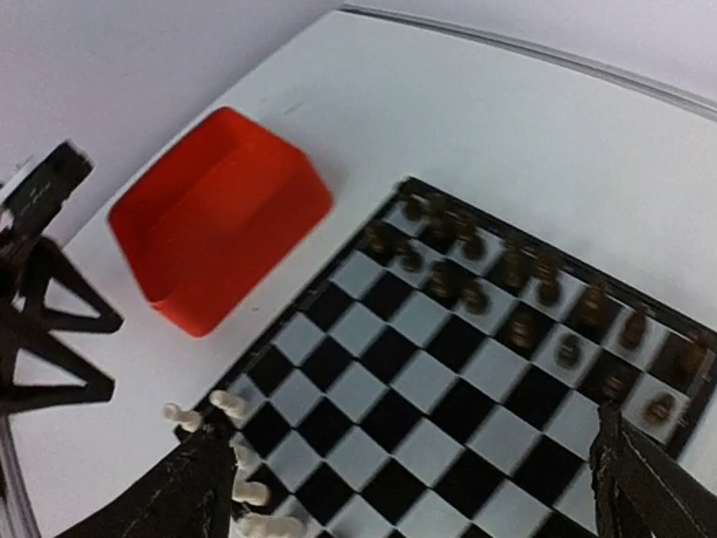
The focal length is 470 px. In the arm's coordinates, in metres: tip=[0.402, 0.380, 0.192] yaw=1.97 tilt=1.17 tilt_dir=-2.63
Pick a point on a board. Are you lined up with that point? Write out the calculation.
Board: pixel (405, 422)
Spot straight below the gripper: (496, 504)
Offset right in the picture ≈ -0.052 m
Offset up in the picture ≈ 0.055 m
Picture right, in the arm's axes = (cos(yaw), sin(yaw)) = (cos(1.97), sin(1.97)) = (-0.389, 0.921)
Picture up, in the arm's axes = (-sin(yaw), cos(yaw)) = (-0.921, -0.389)
Move = offset right * picture right + offset up * picture up = -0.052 * (-0.389, 0.921) + 0.055 * (-0.921, -0.389) = (-0.030, -0.069) m
Goal = tip + move = (0.402, 0.380) + (-0.030, -0.069) = (0.372, 0.311) m
Distance to move = sqrt((-0.030)^2 + (-0.069)^2) = 0.075 m
Lined up (within 0.02 m)? 0.075 >= 0.02, so no
